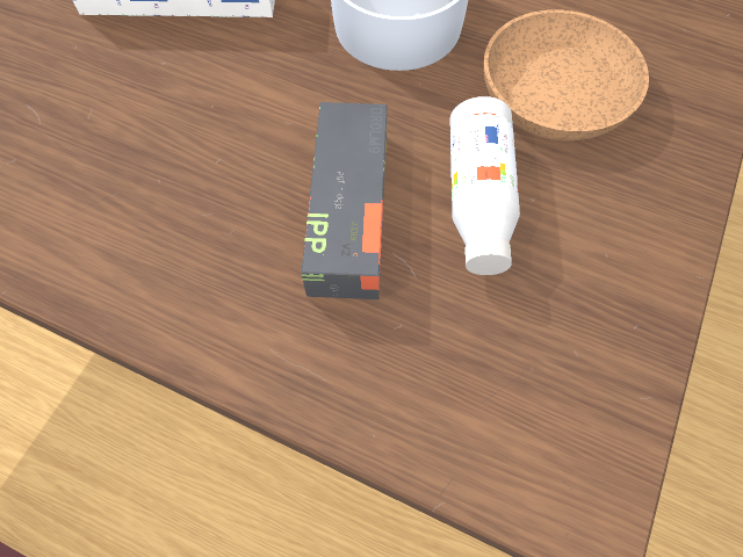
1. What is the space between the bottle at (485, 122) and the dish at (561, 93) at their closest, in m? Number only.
0.006
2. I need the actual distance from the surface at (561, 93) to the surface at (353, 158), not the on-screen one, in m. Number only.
0.193
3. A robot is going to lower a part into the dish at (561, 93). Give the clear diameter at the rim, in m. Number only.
0.122
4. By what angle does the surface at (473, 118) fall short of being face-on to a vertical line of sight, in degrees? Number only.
25
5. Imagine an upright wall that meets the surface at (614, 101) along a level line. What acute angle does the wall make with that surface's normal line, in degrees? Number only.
0
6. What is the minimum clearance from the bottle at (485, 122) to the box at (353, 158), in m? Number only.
0.047
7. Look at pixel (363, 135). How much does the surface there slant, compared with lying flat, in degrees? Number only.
0
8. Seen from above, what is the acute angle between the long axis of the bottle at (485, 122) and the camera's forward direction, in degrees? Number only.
2
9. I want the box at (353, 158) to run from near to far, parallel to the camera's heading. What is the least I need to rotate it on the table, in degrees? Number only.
3
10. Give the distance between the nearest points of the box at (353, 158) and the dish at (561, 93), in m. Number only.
0.085
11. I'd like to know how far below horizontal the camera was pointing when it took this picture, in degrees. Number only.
64
